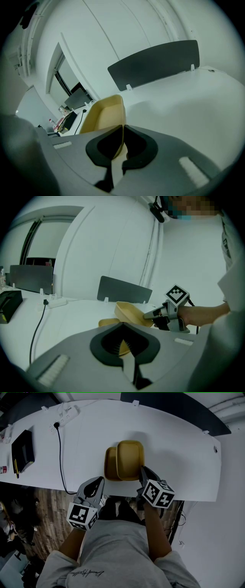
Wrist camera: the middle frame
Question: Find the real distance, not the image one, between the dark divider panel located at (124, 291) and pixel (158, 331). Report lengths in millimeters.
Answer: 581

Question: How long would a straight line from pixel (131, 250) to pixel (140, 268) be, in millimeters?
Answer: 284

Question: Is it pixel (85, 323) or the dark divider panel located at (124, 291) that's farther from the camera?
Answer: dark divider panel located at (124, 291)

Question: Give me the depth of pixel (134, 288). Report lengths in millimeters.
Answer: 693

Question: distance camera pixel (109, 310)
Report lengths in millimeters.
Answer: 452

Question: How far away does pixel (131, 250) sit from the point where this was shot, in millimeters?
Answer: 644

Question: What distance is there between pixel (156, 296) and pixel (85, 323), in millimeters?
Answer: 1112

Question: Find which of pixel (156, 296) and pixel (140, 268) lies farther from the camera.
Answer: pixel (156, 296)

